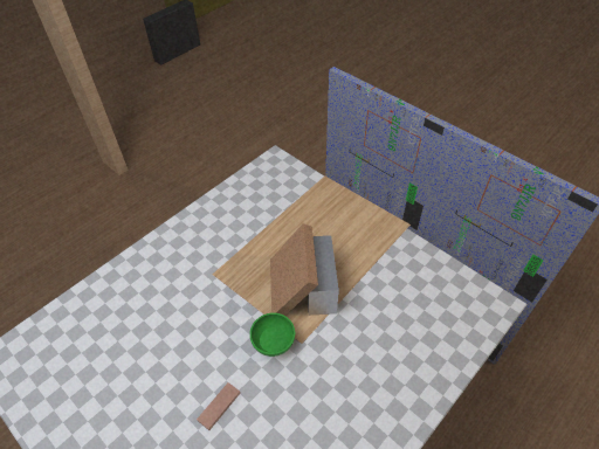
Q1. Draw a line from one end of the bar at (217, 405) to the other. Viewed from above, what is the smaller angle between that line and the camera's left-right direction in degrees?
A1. 53

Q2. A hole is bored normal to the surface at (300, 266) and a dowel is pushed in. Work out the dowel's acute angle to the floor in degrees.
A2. 33

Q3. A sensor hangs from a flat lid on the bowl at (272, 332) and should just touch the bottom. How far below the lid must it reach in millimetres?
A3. 28

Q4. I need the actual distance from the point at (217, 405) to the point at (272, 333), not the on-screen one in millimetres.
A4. 166

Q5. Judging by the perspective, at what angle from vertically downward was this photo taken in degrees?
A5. 40

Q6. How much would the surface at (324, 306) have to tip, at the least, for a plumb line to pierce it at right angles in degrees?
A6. 90

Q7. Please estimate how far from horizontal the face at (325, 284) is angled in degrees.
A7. 2

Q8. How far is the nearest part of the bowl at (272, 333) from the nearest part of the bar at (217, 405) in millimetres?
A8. 74

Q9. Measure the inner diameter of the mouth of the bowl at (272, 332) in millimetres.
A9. 79

